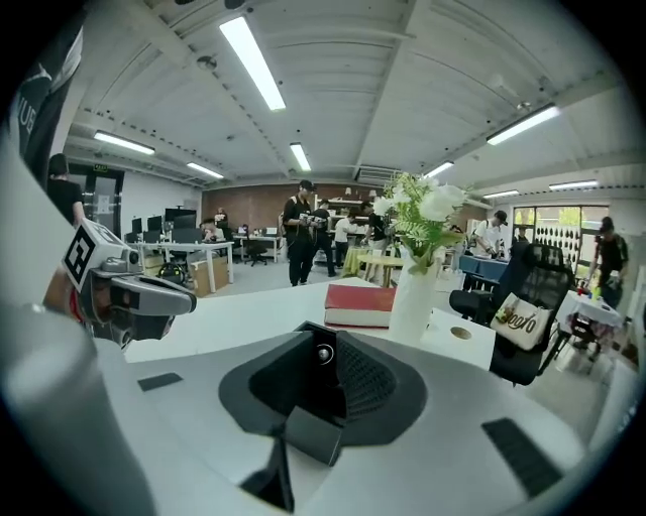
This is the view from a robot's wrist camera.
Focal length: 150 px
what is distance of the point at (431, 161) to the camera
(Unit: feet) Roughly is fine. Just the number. 9
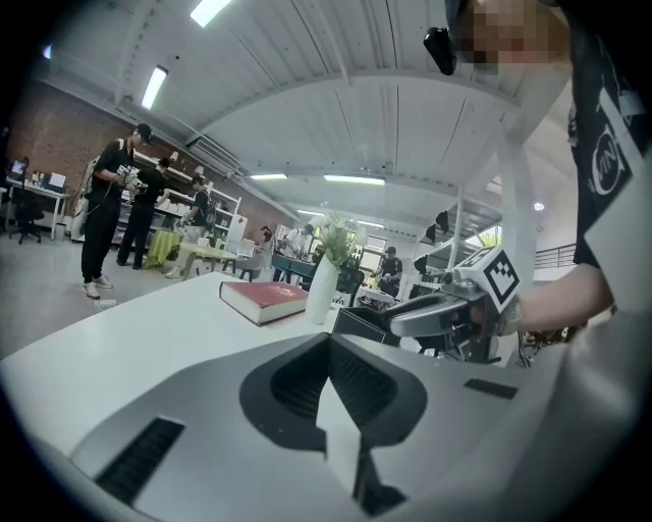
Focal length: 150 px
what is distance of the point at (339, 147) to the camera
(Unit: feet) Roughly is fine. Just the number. 8
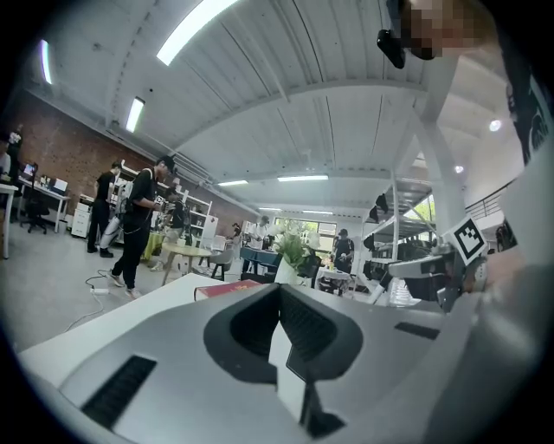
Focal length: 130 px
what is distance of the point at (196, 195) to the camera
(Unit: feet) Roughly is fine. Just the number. 13
